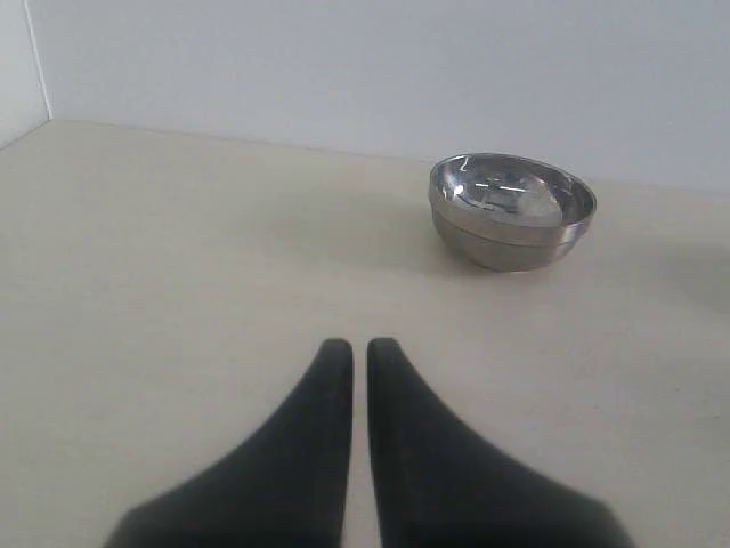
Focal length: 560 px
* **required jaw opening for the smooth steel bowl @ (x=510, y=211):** 12 centimeters
